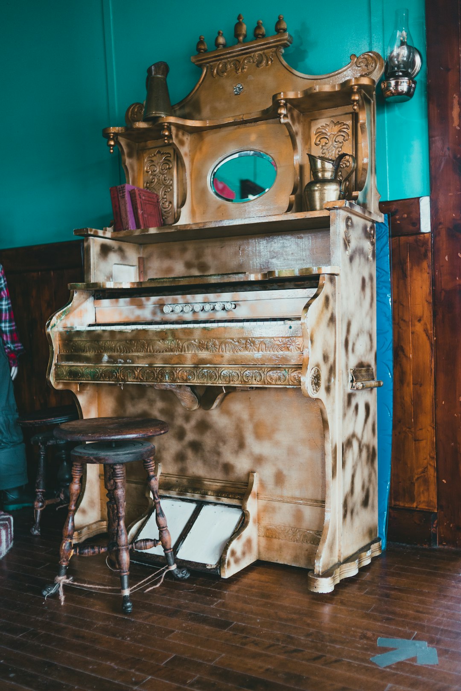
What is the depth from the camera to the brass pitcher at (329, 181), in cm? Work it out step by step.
Opposite edges: (310, 153), (310, 210)
Physical span parallel to the image plane ~ 25.6 cm
Apparent span = 210 - 153 = 57 px
Focal length ~ 630 px
Distance = focal length * physical span / apparent span = 630 * 25.6 / 57 = 282.9 cm
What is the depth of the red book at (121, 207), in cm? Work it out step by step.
Opposite edges: (122, 184), (126, 229)
Physical span parallel to the image plane ~ 23.7 cm
Apparent span = sqrt((126 - 122)**2 + (229 - 184)**2) = 45 px
Distance = focal length * physical span / apparent span = 630 * 23.7 / 45 = 331.8 cm
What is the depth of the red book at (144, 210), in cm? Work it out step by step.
Opposite edges: (138, 187), (146, 228)
Physical span parallel to the image plane ~ 21.9 cm
Apparent span = sqrt((146 - 138)**2 + (228 - 187)**2) = 42 px
Distance = focal length * physical span / apparent span = 630 * 21.9 / 42 = 328.5 cm
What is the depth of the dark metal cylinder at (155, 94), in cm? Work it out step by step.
Opposite edges: (154, 63), (157, 117)
Physical span parallel to the image plane ~ 28.2 cm
Apparent span = sqrt((157 - 154)**2 + (117 - 63)**2) = 54 px
Distance = focal length * physical span / apparent span = 630 * 28.2 / 54 = 329.0 cm
